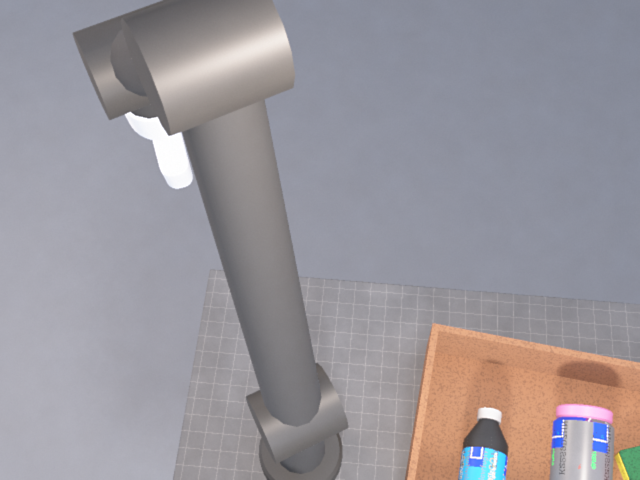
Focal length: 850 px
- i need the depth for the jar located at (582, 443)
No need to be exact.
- around 101 cm
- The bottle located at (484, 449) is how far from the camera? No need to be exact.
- around 103 cm
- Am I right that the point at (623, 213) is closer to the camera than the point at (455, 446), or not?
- no
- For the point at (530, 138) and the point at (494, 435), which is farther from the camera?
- the point at (530, 138)
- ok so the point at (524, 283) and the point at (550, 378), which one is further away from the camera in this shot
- the point at (524, 283)
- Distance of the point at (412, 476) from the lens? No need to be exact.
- around 100 cm
